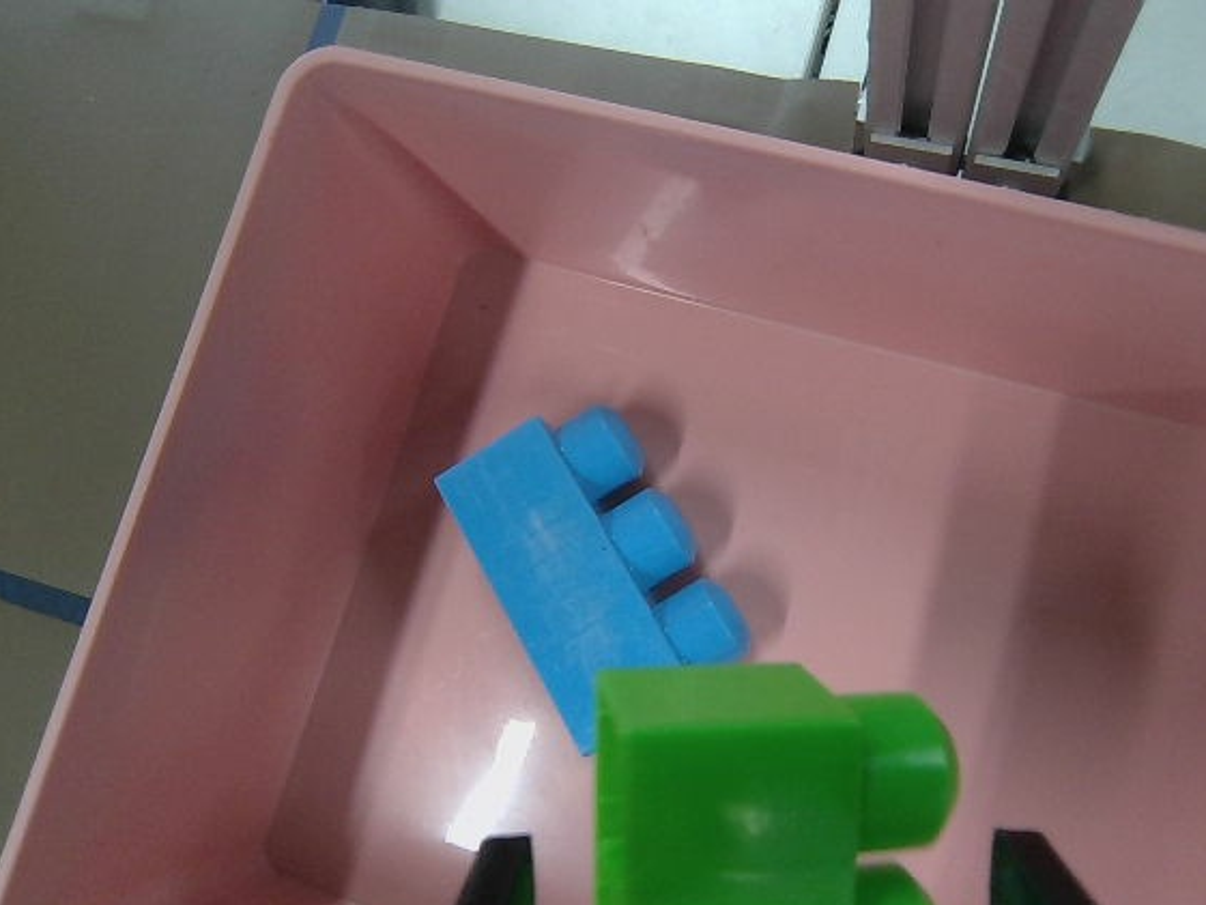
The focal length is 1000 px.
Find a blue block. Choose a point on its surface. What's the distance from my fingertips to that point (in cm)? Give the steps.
Where the fingertips would meet: at (759, 876), depth ≈ 16.0 cm
Blue block: at (575, 564), depth ≈ 28.7 cm
Ahead = object depth − fingertip depth = 28.7 − 16.0 = 12.7 cm
Right of the fingertips ≈ -4.4 cm
Down from the fingertips ≈ -4.4 cm
Total distance = √(ahead² + right² + down²) = √(12.7² + (-4.4)² + (-4.4)²) = 14.1 cm
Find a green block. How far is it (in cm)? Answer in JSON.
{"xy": [747, 783], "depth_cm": 14.7}
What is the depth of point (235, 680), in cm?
29.3
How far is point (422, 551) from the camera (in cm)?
33.4
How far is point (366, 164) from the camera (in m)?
0.28
